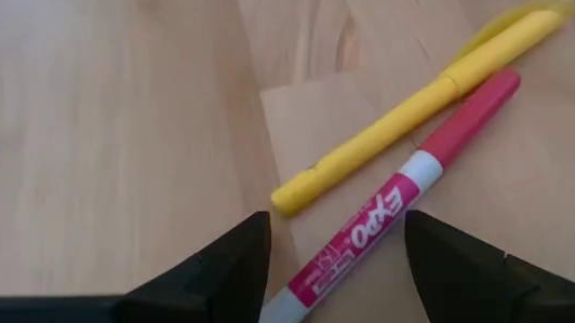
[request] Can you measure the spot at <426, 159> to the red marker at <369, 226>, in m? Format: JSON
[reply] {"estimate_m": 0.029}
[request] What distance is there between the spot at <440, 246> and the yellow marker at <425, 99>, in m? Format: JSON
[reply] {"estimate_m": 0.060}
[request] Guess how far the yellow marker at <425, 99> is from the lens. (Unit: m) Format: JSON
[reply] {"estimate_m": 0.121}
[request] Depth to the spot at <536, 94>, please. (Unit: m) Format: JSON
[reply] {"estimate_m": 0.123}
